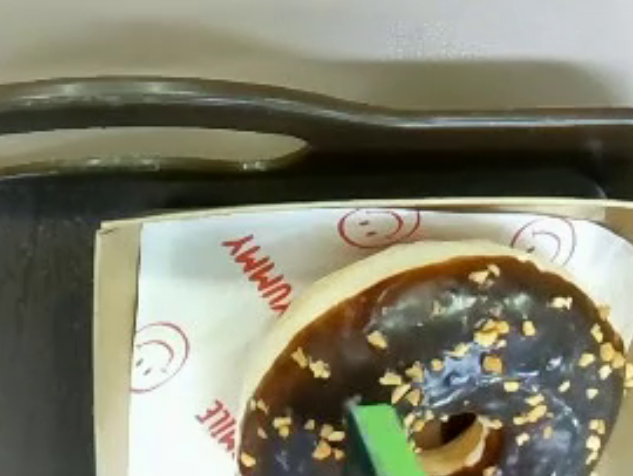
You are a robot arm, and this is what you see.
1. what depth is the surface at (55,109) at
Roughly 5.5in from the viewpoint.
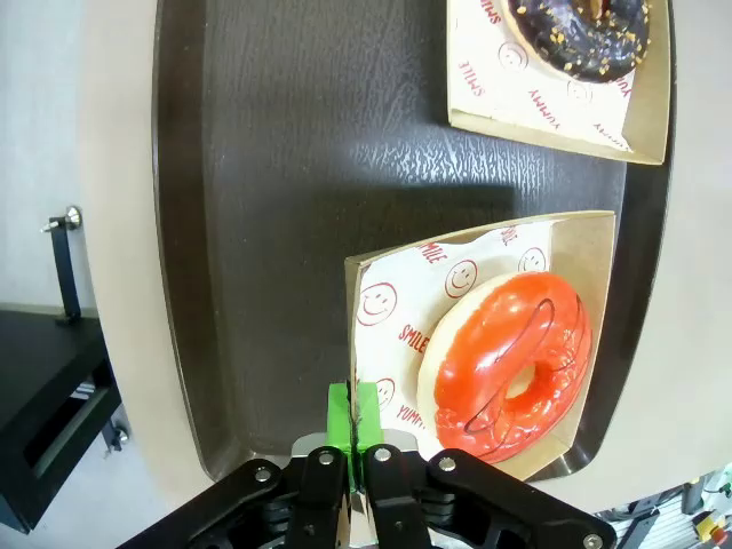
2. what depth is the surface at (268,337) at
Roughly 9.5in from the viewpoint.
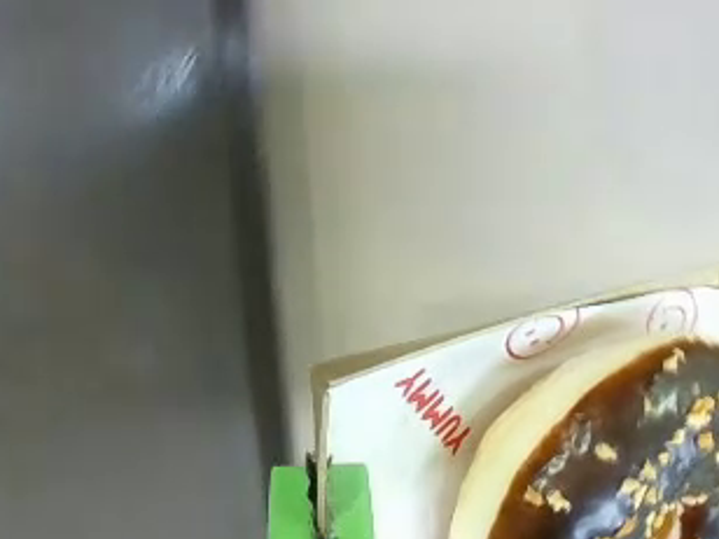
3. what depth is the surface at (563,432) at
Roughly 6.0in from the viewpoint.
